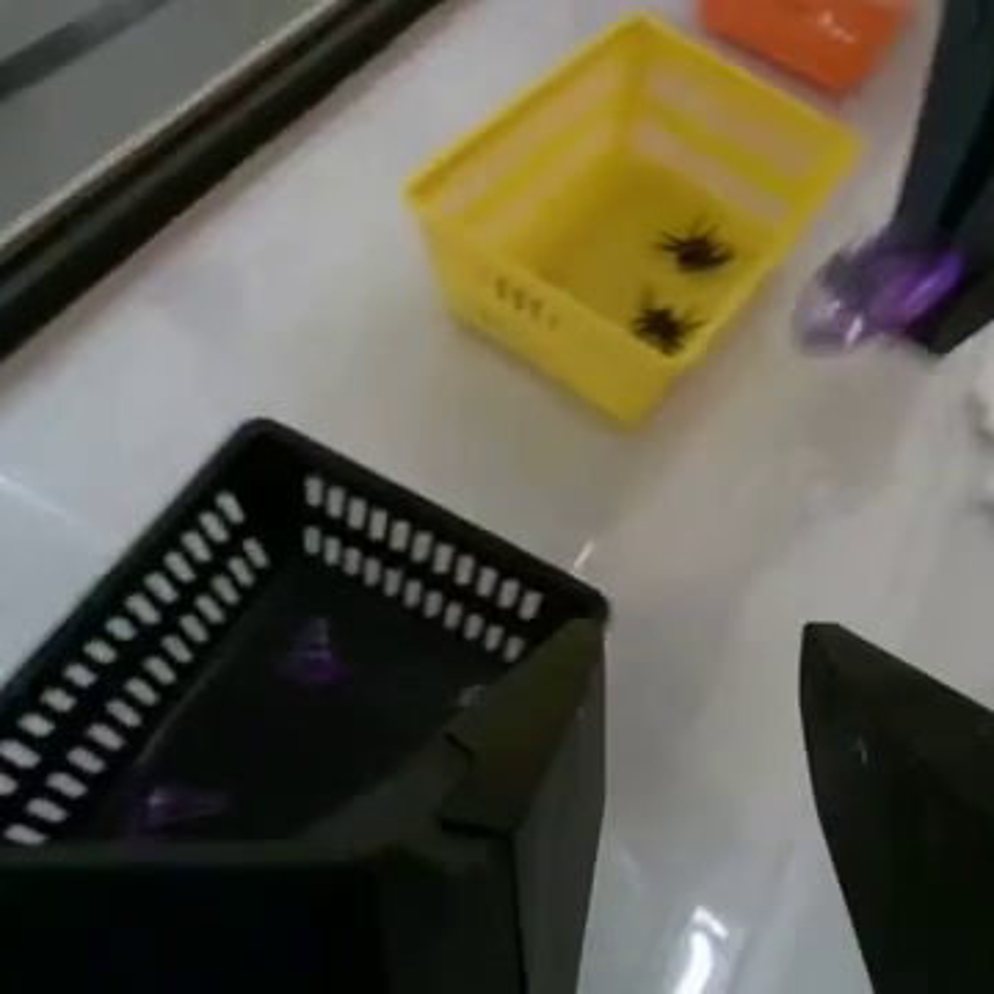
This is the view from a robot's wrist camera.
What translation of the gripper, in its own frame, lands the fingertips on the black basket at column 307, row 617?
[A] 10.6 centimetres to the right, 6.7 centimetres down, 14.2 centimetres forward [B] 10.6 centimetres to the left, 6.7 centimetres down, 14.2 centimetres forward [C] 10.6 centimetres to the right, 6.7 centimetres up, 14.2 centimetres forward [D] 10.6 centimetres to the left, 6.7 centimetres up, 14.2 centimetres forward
[B] 10.6 centimetres to the left, 6.7 centimetres down, 14.2 centimetres forward
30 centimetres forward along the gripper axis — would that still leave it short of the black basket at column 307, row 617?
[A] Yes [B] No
[B] No
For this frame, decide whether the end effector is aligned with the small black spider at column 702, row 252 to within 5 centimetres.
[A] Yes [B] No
[A] Yes
